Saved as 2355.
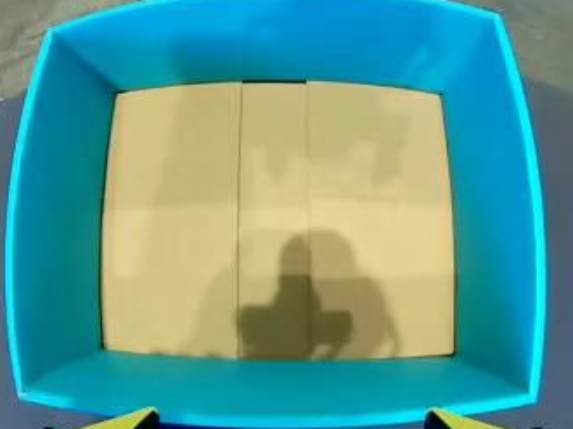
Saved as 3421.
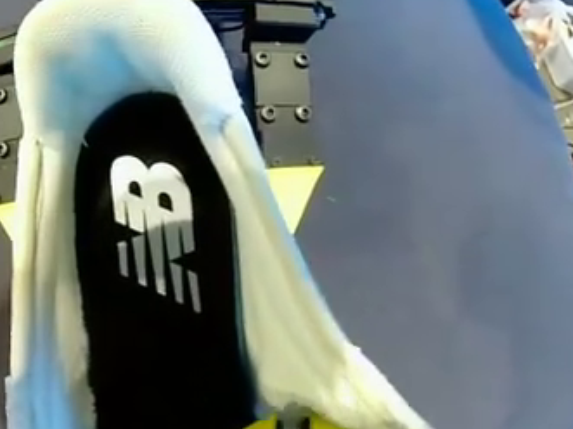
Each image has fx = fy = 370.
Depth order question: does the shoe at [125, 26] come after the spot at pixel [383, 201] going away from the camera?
no

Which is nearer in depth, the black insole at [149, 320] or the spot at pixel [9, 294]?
the black insole at [149, 320]

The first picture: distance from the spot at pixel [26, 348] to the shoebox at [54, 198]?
Just about 4.9 inches.

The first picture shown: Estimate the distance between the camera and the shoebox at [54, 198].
Looks like 10.4 inches.

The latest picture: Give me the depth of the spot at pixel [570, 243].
Maybe 9.1 inches.

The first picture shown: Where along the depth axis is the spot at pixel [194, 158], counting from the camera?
That's 14.0 inches.

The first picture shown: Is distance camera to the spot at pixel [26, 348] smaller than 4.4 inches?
no

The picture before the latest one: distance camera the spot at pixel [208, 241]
Maybe 13.4 inches.

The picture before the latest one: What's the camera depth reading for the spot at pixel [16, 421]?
Looks like 12.3 inches.

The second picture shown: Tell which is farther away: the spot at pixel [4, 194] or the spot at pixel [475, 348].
The spot at pixel [475, 348] is further away.

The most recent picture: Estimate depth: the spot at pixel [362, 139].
Roughly 7.9 inches.

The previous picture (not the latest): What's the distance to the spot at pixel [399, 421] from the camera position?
That's 7.3 inches.

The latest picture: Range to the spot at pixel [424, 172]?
Close to 8.1 inches.

